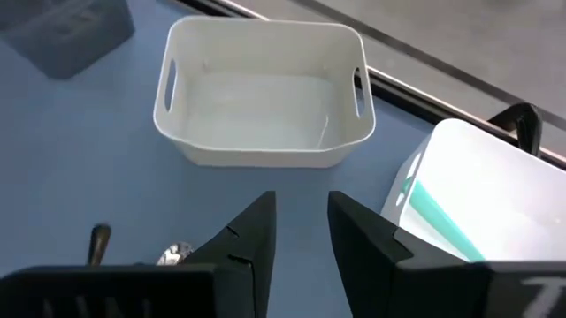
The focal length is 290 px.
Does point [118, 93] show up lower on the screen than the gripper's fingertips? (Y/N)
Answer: N.
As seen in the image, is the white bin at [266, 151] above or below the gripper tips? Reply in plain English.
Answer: The white bin at [266, 151] appears above the gripper tips in the image.
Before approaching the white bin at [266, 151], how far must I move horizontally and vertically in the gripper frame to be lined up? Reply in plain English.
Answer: Go 0.026 m to the left and 0.030 m down.
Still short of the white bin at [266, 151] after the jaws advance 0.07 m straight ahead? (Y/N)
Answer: Y
